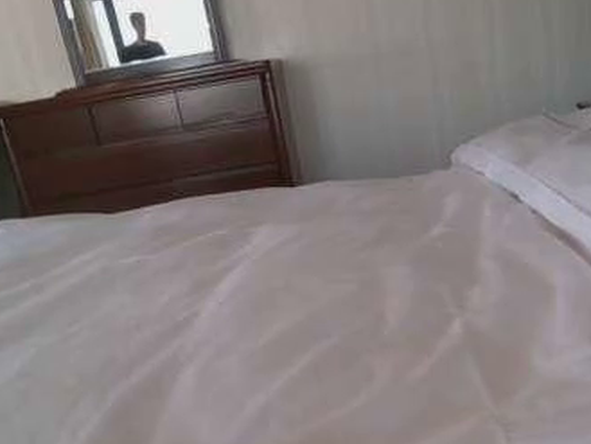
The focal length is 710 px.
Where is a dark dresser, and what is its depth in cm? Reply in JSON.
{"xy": [124, 144], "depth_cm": 285.2}
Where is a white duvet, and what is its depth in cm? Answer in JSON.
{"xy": [403, 337], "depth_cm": 60.4}
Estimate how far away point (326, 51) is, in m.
3.184
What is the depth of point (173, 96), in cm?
279.5
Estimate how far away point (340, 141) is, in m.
3.325
